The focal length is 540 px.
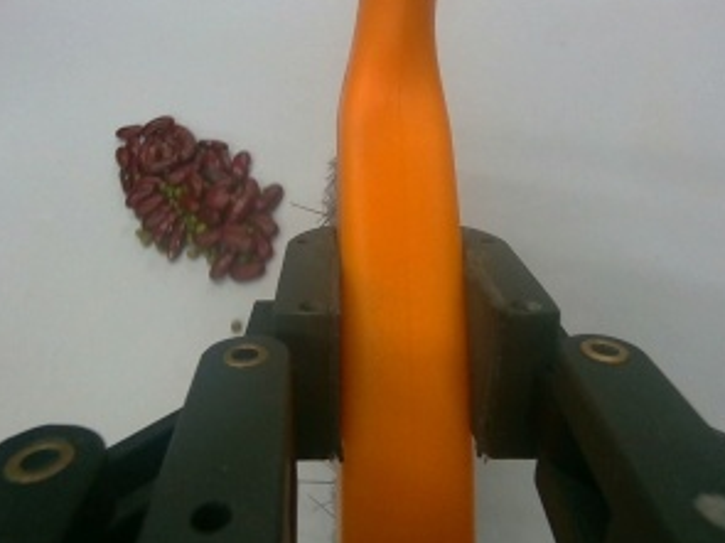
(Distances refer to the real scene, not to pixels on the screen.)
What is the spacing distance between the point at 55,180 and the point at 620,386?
0.934ft

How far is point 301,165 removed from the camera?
9.36 inches

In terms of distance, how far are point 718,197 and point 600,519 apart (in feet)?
0.548

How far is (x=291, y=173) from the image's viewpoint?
23.7cm

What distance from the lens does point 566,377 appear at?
0.070 meters

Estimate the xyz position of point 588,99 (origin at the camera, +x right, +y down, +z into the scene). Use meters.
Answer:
(0.093, -0.071, 0.221)

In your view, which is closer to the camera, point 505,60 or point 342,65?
point 505,60

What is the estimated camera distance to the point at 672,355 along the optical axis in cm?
16.9

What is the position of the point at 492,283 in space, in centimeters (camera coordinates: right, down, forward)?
(2.0, 0.2, 8.2)

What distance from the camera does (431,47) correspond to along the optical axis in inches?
3.35

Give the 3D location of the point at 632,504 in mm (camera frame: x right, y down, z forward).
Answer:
(26, 23, 52)

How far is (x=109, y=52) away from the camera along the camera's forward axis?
1.022 ft

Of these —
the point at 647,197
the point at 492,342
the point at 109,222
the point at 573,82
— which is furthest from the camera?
the point at 109,222

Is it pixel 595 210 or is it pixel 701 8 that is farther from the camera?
pixel 701 8

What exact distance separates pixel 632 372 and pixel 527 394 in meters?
0.015

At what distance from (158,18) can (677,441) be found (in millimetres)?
347

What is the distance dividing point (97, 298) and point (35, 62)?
0.191 meters

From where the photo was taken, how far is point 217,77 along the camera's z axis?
0.917 feet

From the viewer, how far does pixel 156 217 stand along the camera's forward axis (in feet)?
0.784

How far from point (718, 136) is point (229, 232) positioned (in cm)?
19.4

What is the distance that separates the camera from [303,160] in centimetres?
23.9

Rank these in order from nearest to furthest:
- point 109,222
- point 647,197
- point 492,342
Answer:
point 492,342, point 647,197, point 109,222

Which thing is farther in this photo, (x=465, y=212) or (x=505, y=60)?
(x=505, y=60)
